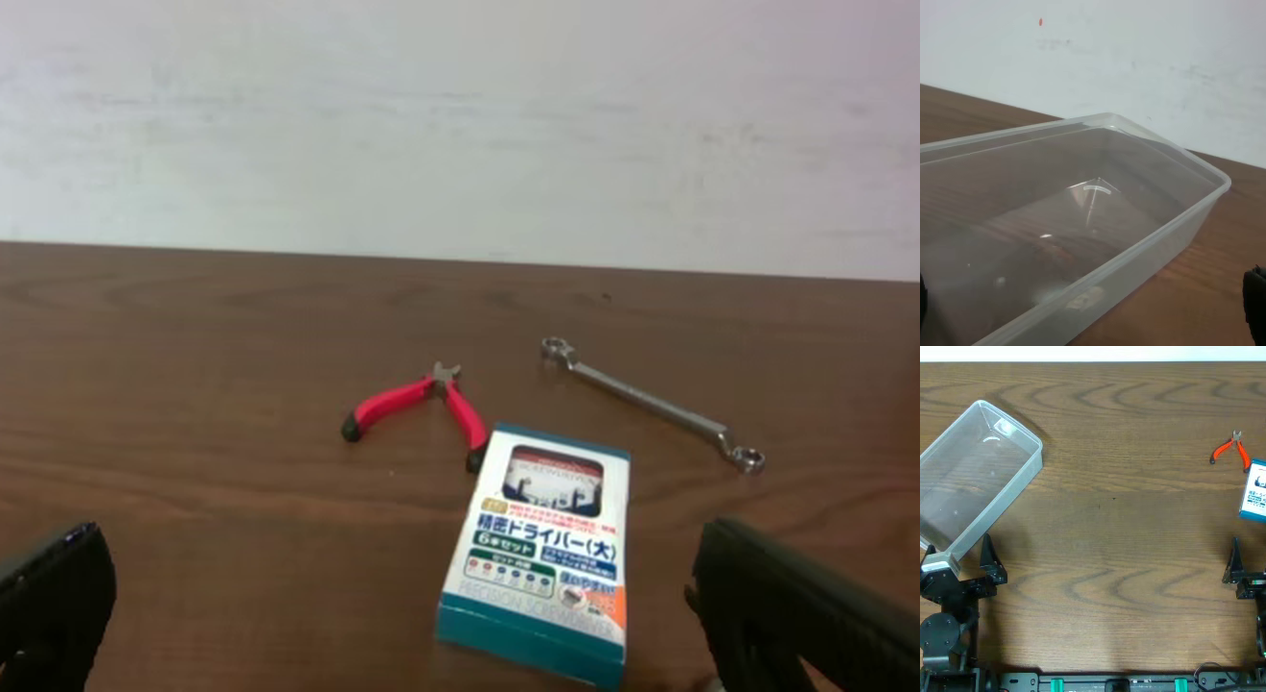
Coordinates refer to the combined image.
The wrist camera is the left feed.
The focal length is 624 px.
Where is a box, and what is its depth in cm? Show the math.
Position in the image: (539, 549)
Edge pixels: (460, 532), (624, 573)
Size in the image = √((624 − 460)² + (573 − 532)²) = 169 px
Actual size ≈ 7.4 cm
Depth = focal length × actual size ÷ size in the image = 624 × 7.4 ÷ 169 = 27.3 cm
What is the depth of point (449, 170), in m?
0.570
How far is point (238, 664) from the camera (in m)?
0.256
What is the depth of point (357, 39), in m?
0.515
